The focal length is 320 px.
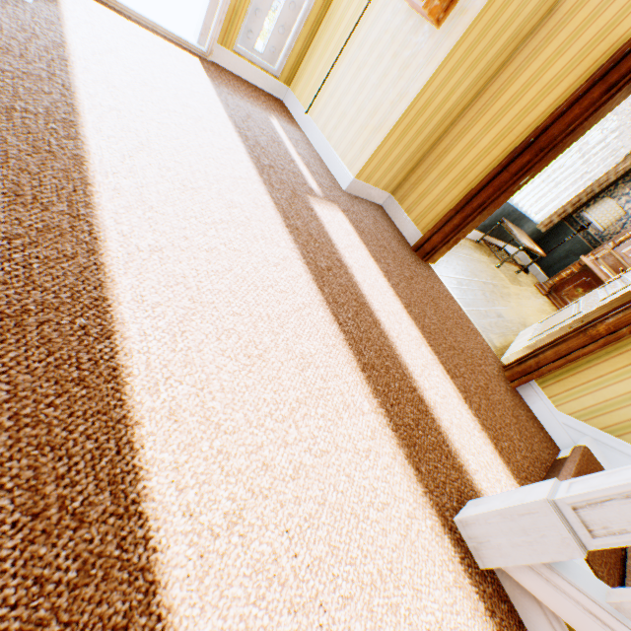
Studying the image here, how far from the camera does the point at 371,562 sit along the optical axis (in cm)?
110

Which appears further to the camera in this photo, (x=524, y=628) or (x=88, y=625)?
(x=524, y=628)

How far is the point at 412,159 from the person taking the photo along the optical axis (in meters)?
3.29

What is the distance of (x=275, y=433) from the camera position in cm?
118

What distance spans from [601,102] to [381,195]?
186 centimetres

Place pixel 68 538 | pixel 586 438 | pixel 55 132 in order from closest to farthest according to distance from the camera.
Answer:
pixel 68 538 < pixel 55 132 < pixel 586 438

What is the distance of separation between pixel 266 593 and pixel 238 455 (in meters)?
0.37

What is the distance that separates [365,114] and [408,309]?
198cm

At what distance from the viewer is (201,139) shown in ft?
7.15

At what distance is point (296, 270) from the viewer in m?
1.90

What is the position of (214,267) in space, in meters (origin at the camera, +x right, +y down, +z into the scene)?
(-0.49, -0.23, 1.52)

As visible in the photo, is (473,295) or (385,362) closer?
(385,362)

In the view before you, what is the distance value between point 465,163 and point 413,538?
3.12 meters

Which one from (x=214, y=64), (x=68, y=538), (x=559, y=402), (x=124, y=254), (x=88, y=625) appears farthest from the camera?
(x=214, y=64)

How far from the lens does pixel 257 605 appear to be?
33.5 inches

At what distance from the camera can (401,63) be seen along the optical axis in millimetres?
2748

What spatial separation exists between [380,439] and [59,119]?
7.04 ft

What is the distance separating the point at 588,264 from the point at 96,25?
7.62m

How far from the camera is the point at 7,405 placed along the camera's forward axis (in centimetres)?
80

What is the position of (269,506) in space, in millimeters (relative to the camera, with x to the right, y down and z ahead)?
(-148, 616, 1019)

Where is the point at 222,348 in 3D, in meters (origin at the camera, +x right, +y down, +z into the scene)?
(-0.38, 0.13, 1.27)

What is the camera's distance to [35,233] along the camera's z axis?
1108 millimetres

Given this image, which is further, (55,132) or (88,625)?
(55,132)
